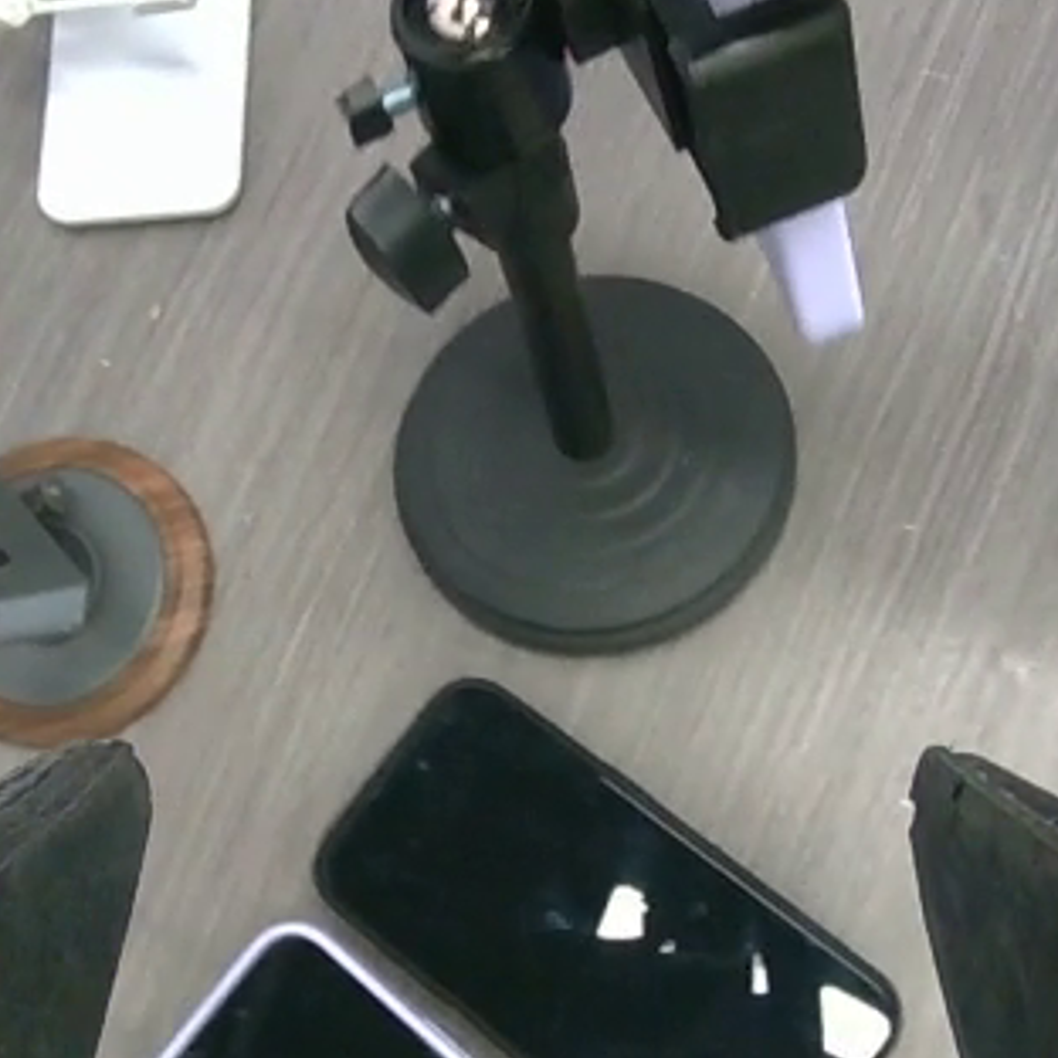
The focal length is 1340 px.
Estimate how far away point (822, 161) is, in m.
0.192
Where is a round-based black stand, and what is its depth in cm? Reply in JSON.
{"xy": [615, 551], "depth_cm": 36.2}
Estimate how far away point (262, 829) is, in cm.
37.2
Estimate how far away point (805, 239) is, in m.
0.215
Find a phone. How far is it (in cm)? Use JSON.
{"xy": [676, 1002], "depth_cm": 33.8}
